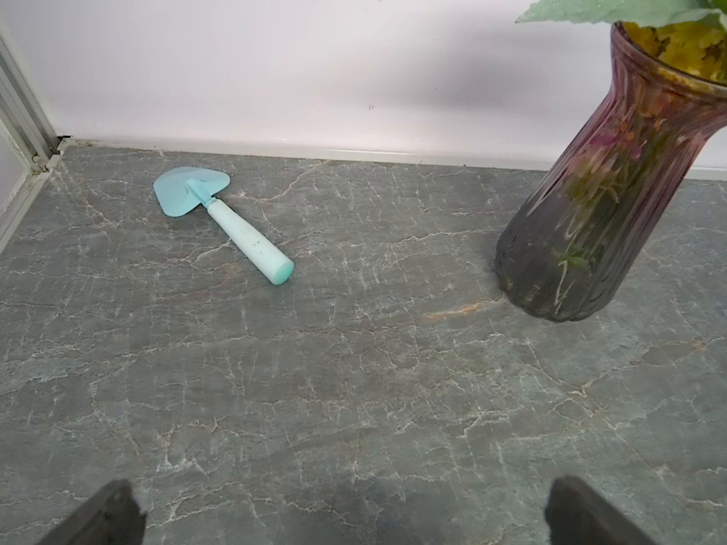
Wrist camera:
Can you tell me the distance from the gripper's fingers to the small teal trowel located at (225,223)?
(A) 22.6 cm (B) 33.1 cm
B
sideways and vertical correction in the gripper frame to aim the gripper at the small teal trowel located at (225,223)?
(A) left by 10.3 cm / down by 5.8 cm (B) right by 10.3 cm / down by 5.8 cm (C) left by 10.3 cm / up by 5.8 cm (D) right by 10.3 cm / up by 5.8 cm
A
